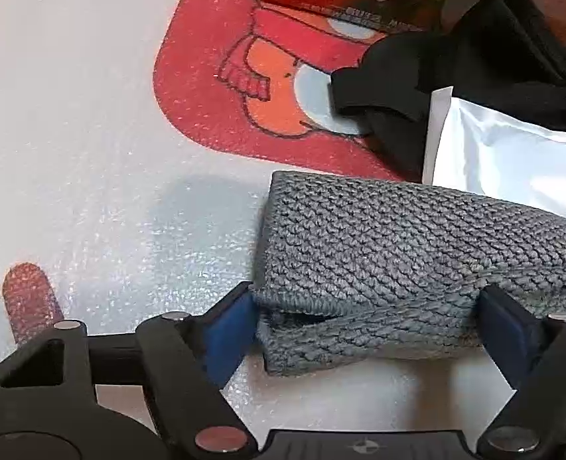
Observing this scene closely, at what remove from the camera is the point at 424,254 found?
0.152 metres

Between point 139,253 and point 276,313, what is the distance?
59 mm

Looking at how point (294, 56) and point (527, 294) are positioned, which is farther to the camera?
point (294, 56)

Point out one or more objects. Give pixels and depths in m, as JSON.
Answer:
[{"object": "grey knitted fabric sleeve", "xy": [444, 259], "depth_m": 0.152}, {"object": "desk", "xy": [46, 127], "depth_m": 0.185}]

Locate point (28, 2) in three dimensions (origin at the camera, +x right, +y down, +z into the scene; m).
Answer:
(-0.132, -0.107, 0.207)

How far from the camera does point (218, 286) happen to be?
177 millimetres

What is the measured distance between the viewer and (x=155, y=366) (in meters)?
0.088

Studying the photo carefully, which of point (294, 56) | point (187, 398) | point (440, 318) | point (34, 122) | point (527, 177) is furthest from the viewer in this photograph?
point (294, 56)

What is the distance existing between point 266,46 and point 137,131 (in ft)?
0.255

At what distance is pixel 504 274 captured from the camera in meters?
0.152

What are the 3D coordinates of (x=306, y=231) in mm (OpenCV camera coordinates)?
(7, 0, 153)

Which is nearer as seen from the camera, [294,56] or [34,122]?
[34,122]

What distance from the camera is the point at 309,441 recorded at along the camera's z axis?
2.52 inches

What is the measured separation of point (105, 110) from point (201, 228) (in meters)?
0.066

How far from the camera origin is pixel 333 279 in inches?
5.75

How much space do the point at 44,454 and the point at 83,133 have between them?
0.504 feet

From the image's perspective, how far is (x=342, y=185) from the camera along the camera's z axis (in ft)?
0.529

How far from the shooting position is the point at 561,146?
21.1cm
